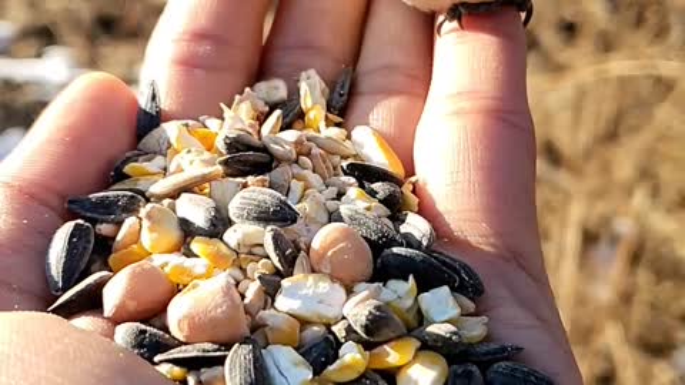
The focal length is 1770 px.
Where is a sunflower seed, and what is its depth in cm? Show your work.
Position in the image: (414, 267)
Opposite edges: (378, 260), (458, 280)
Apparent size = √((458 - 378)² + (280 - 260)²) = 82 px
Actual size ≈ 1.1 cm
Distance from the camera = focal length · actual size / apparent size = 1770 · 1.1 / 82 = 23.7 cm
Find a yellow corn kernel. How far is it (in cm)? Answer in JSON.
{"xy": [393, 354], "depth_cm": 23.2}
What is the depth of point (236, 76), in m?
0.29
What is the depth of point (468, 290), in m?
0.24
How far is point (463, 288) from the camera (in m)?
0.24
